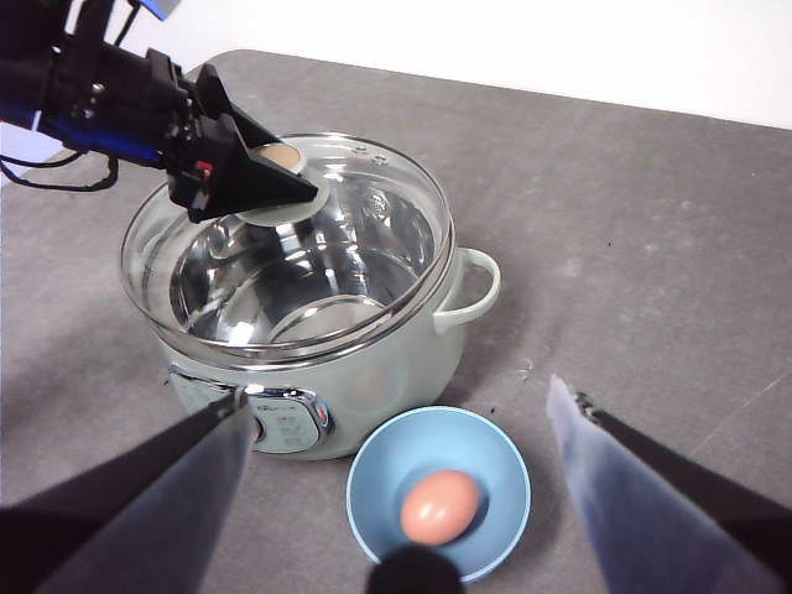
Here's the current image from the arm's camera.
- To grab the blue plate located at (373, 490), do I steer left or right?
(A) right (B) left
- (B) left
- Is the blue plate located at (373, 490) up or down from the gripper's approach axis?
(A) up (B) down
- (B) down
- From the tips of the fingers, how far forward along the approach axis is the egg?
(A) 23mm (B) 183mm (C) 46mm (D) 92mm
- (B) 183mm
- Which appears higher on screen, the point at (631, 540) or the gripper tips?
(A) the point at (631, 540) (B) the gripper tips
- (B) the gripper tips
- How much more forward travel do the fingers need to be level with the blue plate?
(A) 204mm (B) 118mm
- (A) 204mm
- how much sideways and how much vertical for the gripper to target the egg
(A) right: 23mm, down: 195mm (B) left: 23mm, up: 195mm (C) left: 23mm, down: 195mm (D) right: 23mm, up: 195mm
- (A) right: 23mm, down: 195mm
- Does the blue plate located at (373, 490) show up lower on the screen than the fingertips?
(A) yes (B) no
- (A) yes
